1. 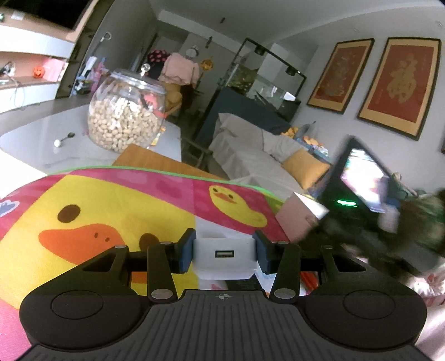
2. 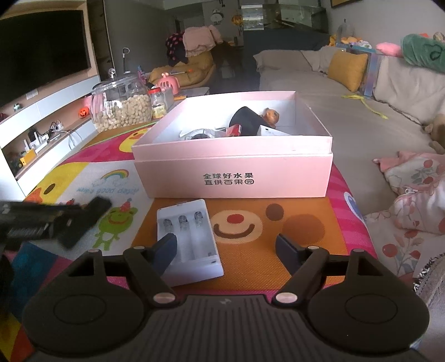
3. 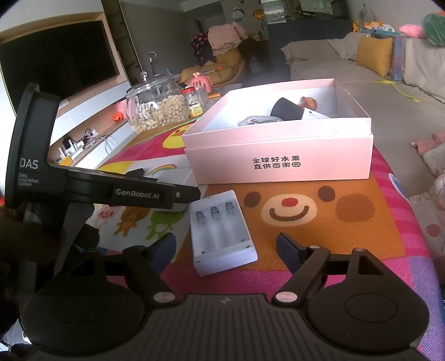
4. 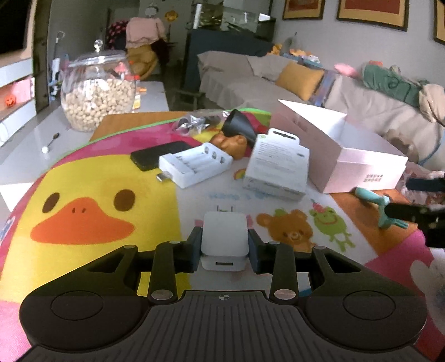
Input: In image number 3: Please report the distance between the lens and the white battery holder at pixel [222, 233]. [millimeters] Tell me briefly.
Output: Roughly 149 millimetres from the viewpoint.
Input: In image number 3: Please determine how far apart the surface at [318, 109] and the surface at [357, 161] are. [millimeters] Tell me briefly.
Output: That's roughly 192 millimetres.
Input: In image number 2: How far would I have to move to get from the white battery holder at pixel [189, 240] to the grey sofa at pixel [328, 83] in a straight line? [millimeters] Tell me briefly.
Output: About 1319 millimetres apart.
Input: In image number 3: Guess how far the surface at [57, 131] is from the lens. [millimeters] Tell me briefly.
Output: Approximately 1533 millimetres.
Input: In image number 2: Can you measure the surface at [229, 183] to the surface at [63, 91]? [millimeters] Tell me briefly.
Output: About 2601 millimetres.
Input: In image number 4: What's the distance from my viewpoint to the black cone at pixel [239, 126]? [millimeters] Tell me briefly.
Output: Roughly 305 millimetres.
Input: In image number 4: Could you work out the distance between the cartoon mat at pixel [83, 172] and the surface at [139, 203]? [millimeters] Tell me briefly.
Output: About 95 millimetres.
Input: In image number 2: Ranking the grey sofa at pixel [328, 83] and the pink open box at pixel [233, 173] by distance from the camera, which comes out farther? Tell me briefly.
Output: The grey sofa is further.
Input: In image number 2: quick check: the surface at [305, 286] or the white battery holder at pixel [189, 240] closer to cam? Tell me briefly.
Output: Going with the surface at [305, 286].
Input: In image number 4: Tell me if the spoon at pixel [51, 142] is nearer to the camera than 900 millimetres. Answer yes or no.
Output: Yes
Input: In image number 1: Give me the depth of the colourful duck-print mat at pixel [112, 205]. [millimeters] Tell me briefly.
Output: Roughly 208 millimetres from the viewpoint.
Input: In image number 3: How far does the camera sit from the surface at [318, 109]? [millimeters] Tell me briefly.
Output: Estimated at 324 millimetres.
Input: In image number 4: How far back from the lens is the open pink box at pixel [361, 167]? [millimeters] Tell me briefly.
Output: Maybe 237 millimetres.
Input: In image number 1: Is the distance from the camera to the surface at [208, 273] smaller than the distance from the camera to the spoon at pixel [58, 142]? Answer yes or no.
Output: Yes
